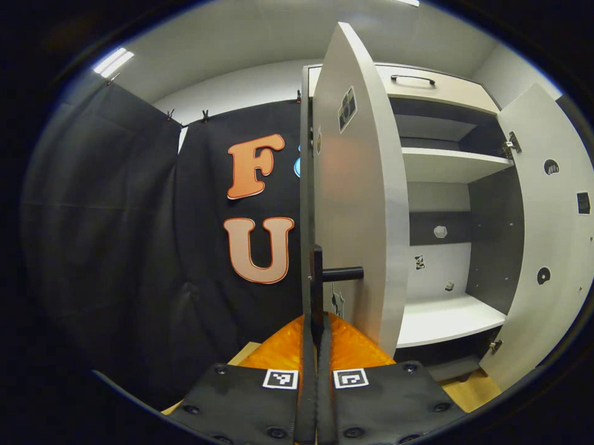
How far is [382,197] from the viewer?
0.10m

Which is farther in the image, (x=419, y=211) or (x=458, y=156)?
(x=419, y=211)

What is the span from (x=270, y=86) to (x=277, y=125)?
0.48 m

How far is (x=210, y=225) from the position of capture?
94.6 centimetres

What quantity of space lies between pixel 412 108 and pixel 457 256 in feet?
1.89

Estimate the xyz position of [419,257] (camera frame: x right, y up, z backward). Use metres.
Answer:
(0.414, -0.135, -0.569)

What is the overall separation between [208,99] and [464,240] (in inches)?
71.55

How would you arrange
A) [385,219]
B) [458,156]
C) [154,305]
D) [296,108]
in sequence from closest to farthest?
[385,219] < [458,156] < [154,305] < [296,108]

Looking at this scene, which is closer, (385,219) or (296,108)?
(385,219)

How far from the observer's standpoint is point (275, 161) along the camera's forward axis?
87.5 cm

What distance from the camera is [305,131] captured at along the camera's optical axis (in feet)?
1.16

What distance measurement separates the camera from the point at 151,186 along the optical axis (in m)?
0.75

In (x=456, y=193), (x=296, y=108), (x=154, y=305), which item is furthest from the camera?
(x=296, y=108)

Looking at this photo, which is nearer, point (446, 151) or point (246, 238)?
point (446, 151)

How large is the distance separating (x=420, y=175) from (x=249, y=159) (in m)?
0.75

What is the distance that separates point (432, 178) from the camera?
1.673 feet

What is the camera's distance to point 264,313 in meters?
0.89

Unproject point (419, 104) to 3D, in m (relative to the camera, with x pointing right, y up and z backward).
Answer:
(0.292, 0.336, -0.332)

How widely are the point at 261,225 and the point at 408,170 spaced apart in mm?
634

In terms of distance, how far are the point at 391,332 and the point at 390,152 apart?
0.12 m

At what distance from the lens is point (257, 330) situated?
908 mm

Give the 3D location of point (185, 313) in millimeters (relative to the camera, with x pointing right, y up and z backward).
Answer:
(-586, -523, -808)

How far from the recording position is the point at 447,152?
31.5 cm
